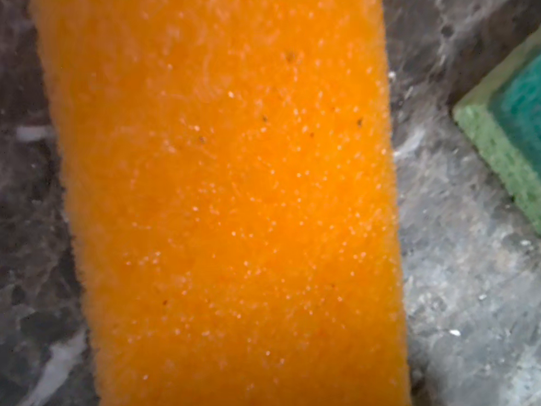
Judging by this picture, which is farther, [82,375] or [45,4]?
[82,375]

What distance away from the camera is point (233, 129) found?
81mm

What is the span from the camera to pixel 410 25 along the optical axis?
0.319ft

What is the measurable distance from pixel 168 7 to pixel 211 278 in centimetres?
5.4

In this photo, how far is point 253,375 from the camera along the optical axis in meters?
0.083

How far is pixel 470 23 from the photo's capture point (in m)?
0.097

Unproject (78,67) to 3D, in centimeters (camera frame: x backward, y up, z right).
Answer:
(-8.0, 2.5, -3.8)

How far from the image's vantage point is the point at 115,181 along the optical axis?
81 mm

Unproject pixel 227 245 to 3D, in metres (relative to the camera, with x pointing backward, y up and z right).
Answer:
(-0.082, -0.009, -0.009)

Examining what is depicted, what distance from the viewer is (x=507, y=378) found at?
0.099 metres

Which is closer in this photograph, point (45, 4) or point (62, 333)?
point (45, 4)

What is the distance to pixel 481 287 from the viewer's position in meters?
0.098

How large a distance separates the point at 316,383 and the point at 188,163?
0.055 m

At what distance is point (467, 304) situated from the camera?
3.88 inches

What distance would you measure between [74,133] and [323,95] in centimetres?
5.2

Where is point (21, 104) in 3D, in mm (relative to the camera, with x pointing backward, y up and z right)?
(-99, 22, -62)

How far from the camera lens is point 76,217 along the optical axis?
8.1 centimetres

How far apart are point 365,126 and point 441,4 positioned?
1.76 inches

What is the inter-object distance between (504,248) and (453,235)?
1.5 cm

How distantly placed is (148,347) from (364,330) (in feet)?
0.160
